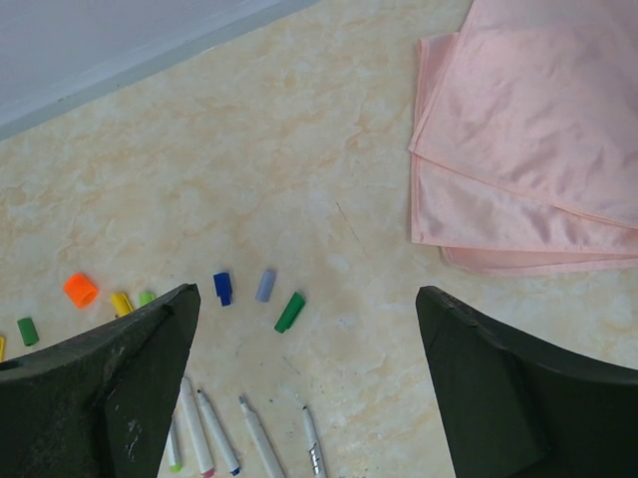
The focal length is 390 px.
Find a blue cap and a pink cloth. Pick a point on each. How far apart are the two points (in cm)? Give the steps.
Blue cap: at (266, 284), depth: about 39.1 cm
Pink cloth: at (523, 146), depth: about 37.2 cm
Offset across the image: about 28.3 cm
Depth offset = 39.1 - 37.2 = 1.9 cm
Total distance = sqrt(offset across the image^2 + depth offset^2) = sqrt(28.3^2 + 1.9^2) = 28.4 cm
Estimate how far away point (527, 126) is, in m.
0.38
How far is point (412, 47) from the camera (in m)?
0.42
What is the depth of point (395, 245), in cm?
38.3
